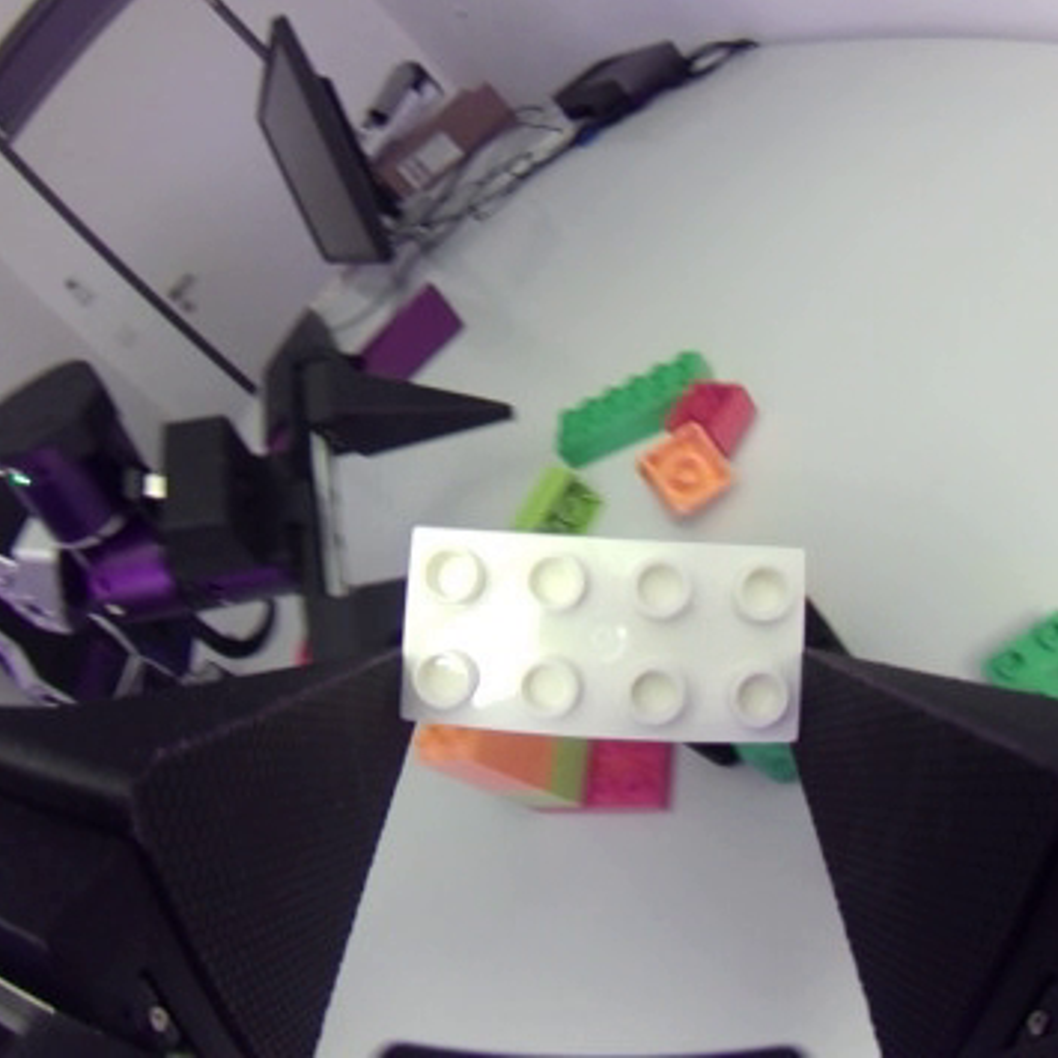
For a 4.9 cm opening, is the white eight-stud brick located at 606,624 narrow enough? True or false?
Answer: true
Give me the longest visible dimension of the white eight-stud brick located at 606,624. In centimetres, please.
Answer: 6.8
